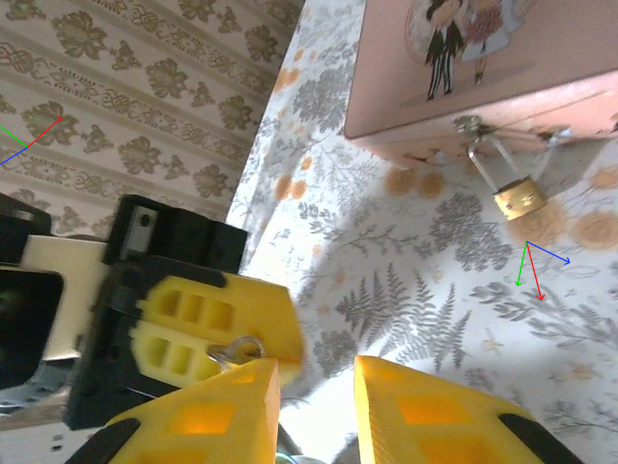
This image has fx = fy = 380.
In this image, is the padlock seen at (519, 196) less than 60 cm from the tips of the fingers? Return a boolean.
true
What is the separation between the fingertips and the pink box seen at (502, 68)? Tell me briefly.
About 25 cm straight-line.
